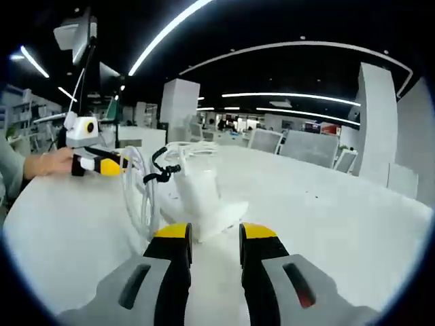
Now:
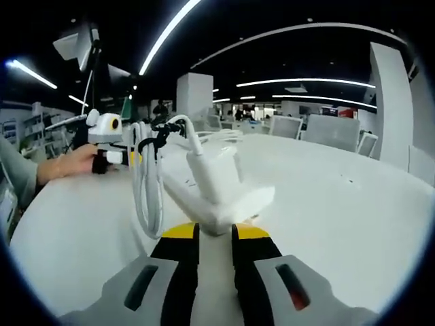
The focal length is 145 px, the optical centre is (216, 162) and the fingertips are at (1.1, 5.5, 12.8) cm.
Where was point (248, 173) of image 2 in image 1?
[225, 188]
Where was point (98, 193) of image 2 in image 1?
[79, 195]
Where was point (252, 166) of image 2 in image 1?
[229, 179]
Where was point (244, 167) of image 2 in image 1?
[221, 182]
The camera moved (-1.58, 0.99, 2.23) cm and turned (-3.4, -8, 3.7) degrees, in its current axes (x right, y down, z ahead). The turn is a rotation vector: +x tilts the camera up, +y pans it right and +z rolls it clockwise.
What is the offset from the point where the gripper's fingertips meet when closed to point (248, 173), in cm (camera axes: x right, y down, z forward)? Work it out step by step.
Same point in image 1: (225, 188)
Lens distortion: small
With the camera's turn undone = (225, 188) rotated by (3.4, 8, -3.7) degrees = (247, 178)
Shift in y = 178 - 173 = 5 px, too small to triangulate
Estimated depth ≈ 26.7 cm
Right of the camera = (x - centre x) · depth / focal length = (248 - 216) · 26.7 / 145 = 5.9 cm
Down from the camera = (y - centre y) · depth / focal length = (173 - 162) · 26.7 / 145 = 2.0 cm
Offset = (right, down, depth) - fingertips = (5.9, 2.0, 26.7) - (1.1, 5.5, 12.8) = (4.8, -3.5, 13.9) cm
Between the fingers? no
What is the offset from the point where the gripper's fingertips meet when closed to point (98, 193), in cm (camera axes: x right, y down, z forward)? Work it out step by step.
Same point in image 1: (79, 195)
Lens distortion: too large to triangulate
Estimated depth ≈ 16.4 cm
Right of the camera ≈ -18.4 cm
Down from the camera ≈ 4.9 cm
Offset = (right, down, depth) - fingertips = (-18.4, 4.9, 16.4) - (1.1, 5.5, 12.8) = (-19.5, -0.6, 3.6) cm
Between the fingers? no
